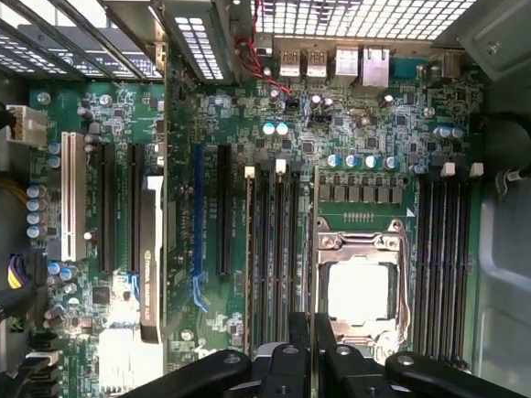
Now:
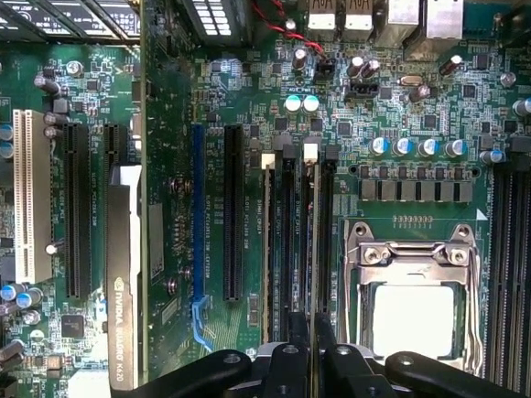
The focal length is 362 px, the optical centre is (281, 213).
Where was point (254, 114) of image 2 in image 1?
[240, 136]
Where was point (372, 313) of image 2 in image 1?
[327, 285]
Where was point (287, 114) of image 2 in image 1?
[265, 136]
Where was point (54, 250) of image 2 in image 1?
[90, 236]
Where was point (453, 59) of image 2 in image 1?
[386, 97]
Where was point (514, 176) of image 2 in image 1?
[434, 183]
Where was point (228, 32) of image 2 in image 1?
[221, 77]
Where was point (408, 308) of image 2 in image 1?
[354, 282]
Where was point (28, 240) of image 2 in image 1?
[71, 228]
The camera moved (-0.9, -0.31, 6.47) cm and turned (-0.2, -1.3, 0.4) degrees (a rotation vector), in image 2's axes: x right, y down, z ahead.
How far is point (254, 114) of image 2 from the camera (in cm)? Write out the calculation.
Same point in image 1: (240, 136)
Lens distortion: small
With the camera's turn undone = (240, 136) rotated by (0.2, 1.3, -0.4) degrees = (248, 135)
Shift in y = 135 - 114 = 21 px
Pixels from centre = 135 - 213 = -78 px
Depth = (focal length * move down - pixels from centre * move ahead) / shift = (362 * (-0.31) - (-78) * 6.47) / 21 = (-112.22 - (-504.66)) / 21 = 392.44 / 21 = 18.7 cm
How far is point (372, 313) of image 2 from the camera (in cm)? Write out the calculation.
Same point in image 1: (327, 285)
Lens distortion: small
With the camera's turn undone = (327, 285) rotated by (0.2, 1.3, -0.4) degrees = (336, 284)
Shift in x = 336 - 372 = -36 px
Pixels from centre = 336 - 281 = 55 px
Depth = (focal length * move right - pixels from centre * move ahead) / shift = (362 * (-0.9) - 55 * 6.47) / (-36) = (-325.8 - 355.85) / (-36) = -681.65 / (-36) = 18.9 cm
